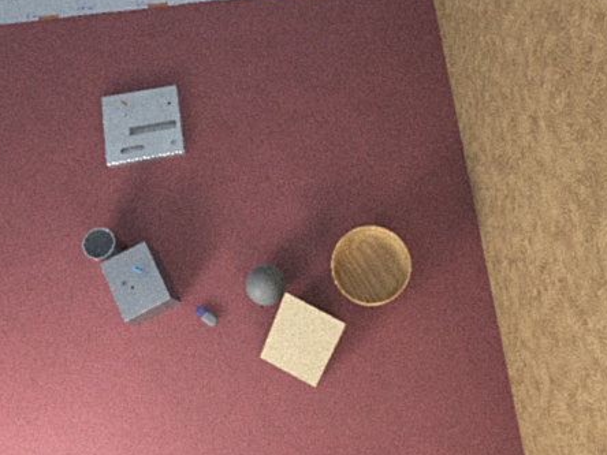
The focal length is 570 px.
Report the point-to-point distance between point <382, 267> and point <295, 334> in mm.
176

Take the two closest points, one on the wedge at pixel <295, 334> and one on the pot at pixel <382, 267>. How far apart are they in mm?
37

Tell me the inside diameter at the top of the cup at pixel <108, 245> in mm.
45

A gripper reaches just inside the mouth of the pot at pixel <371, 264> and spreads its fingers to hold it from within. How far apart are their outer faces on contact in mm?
114

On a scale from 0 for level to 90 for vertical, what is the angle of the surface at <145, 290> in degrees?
0

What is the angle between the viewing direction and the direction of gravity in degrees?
14

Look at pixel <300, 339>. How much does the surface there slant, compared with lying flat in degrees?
44

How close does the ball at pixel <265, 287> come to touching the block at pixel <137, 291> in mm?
108

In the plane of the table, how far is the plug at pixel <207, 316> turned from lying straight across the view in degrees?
36

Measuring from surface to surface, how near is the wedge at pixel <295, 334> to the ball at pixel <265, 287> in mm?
10

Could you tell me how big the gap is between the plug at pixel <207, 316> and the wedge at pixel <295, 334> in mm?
85

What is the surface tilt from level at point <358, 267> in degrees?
0

